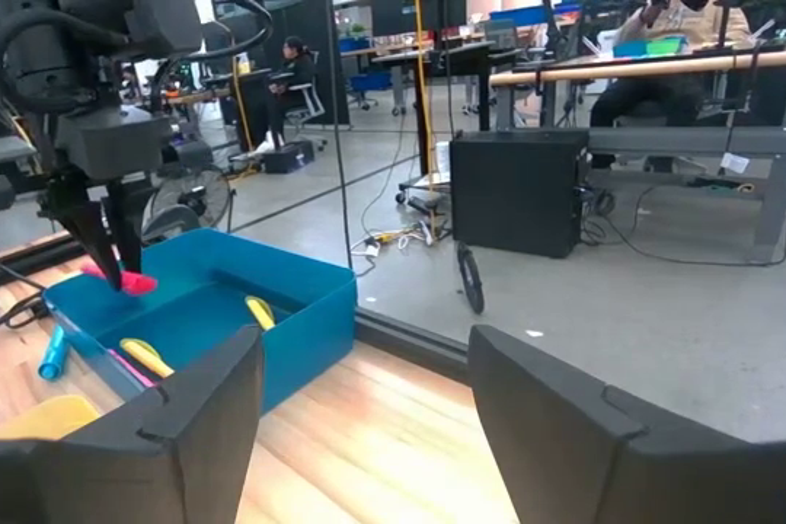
In this picture, the pink marker at 140,284 is left of the gripper or right? -> Left.
In the left-right direction, how far is the yellow marker at 136,347 from the fingers? -> Left: 18.2 centimeters.
How big a vertical shift, in the tool frame, aims the gripper at the yellow marker at 136,347? -> Down: 16.4 centimeters.
